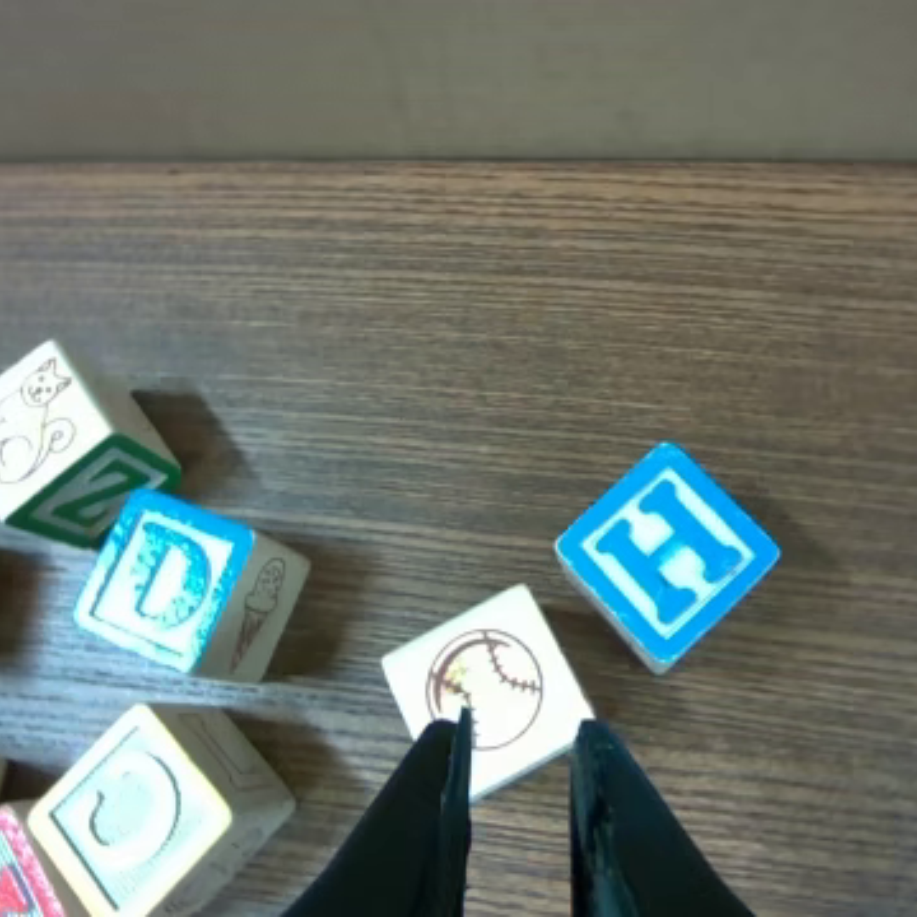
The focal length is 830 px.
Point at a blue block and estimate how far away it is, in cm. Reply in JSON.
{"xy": [666, 551], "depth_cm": 14.9}
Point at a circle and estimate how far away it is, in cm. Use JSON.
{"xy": [485, 676], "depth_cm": 14.5}
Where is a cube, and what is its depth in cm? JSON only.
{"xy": [59, 444], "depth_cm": 17.1}
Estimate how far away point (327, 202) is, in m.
0.218
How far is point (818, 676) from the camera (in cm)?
16.7
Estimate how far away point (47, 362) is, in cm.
17.7
